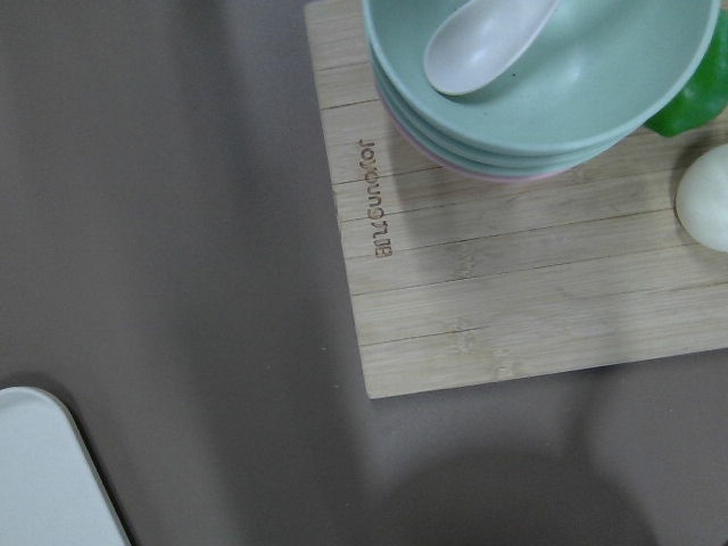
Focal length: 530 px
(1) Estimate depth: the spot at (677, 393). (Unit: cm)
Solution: approx. 31.6 cm
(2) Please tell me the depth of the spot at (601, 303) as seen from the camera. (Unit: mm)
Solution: approx. 311 mm
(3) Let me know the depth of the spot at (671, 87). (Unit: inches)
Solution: approx. 7.7 in
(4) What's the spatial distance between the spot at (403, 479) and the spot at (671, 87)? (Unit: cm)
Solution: approx. 25.7 cm
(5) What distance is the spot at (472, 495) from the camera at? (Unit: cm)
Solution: approx. 32.8 cm
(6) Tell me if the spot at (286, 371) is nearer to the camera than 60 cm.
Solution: yes
